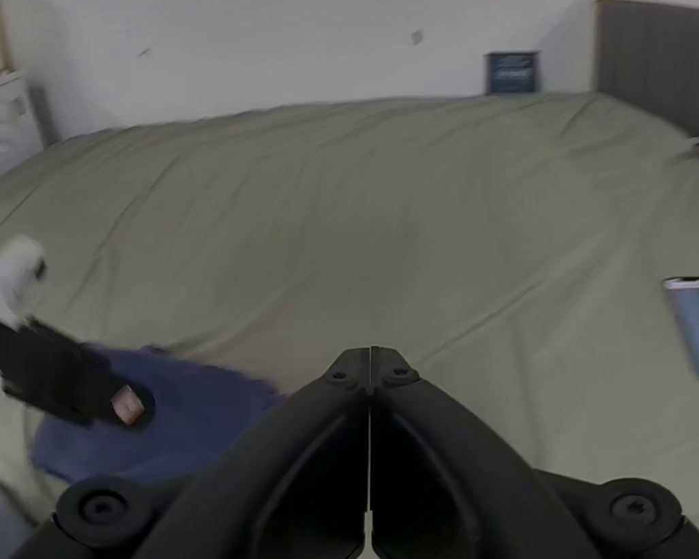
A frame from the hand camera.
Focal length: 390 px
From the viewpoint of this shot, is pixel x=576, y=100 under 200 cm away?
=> Yes
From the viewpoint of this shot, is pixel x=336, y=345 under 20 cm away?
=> No
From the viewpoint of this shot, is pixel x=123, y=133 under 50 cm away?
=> No
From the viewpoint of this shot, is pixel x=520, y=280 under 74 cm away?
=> Yes
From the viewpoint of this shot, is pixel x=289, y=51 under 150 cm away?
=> Yes
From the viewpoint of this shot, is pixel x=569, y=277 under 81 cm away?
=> Yes
